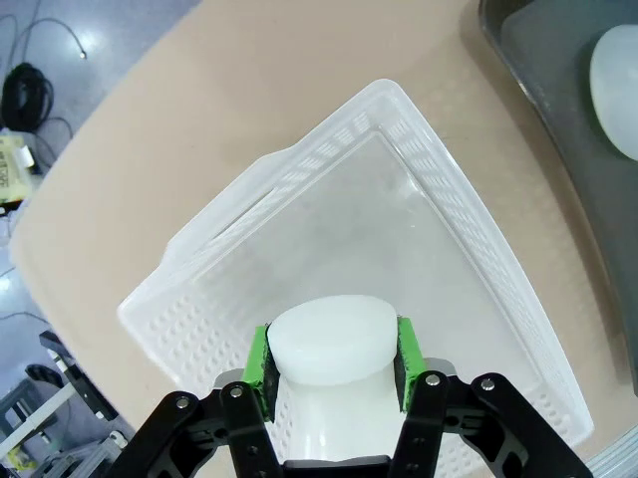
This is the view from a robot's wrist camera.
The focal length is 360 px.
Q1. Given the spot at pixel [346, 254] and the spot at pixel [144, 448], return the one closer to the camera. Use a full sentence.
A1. In the depth comparison of the spot at pixel [346, 254] and the spot at pixel [144, 448], the closer one is the spot at pixel [144, 448].

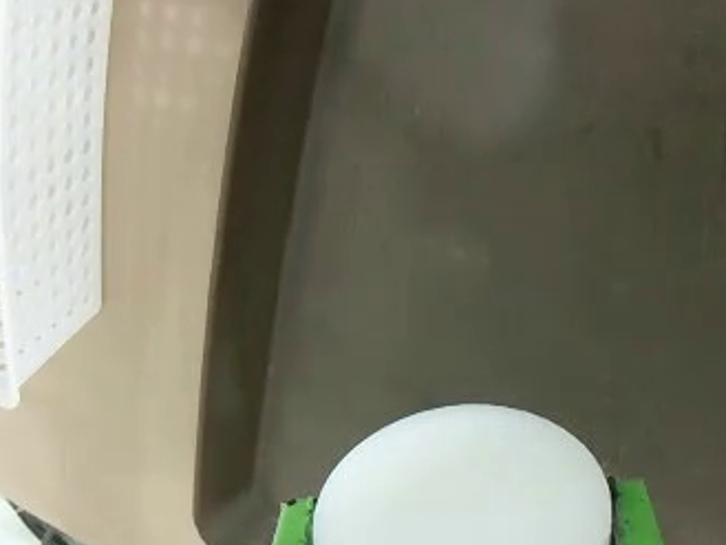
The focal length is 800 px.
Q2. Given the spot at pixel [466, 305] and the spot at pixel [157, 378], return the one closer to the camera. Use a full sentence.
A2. In the depth comparison of the spot at pixel [466, 305] and the spot at pixel [157, 378], the closer one is the spot at pixel [466, 305].

